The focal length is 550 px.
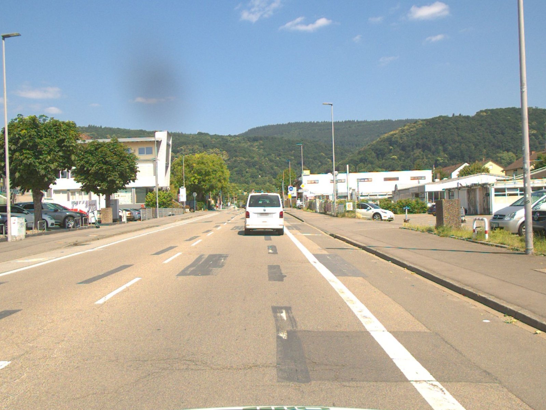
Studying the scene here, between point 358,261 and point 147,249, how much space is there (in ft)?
28.2

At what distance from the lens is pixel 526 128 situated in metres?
13.1

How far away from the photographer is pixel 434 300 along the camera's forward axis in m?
8.84

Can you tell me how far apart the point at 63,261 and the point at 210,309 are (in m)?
10.7

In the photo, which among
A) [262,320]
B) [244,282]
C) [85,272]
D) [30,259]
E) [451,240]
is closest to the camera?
[262,320]

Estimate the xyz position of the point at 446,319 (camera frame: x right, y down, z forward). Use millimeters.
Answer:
(2316, 1463, 7459)

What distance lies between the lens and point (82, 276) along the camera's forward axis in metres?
12.4

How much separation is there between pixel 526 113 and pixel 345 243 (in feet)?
32.3

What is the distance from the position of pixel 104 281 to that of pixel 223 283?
2.56 metres

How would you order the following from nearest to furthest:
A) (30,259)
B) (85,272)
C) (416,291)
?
(416,291), (85,272), (30,259)

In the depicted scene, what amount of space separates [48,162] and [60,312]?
23182 mm

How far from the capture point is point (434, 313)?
782 cm

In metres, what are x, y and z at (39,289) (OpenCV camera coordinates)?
(-4.58, 1.58, 10.70)

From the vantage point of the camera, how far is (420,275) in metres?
11.7

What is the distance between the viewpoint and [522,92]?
42.8 ft

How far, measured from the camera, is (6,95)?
25.0 meters

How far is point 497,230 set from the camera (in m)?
17.5

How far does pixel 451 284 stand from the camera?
1015cm

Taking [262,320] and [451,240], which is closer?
[262,320]

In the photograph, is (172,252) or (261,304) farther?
(172,252)

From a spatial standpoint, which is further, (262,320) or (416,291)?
(416,291)

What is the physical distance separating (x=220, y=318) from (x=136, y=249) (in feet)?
44.8

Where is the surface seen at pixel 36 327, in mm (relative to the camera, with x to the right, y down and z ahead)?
(-2980, 1477, 6874)
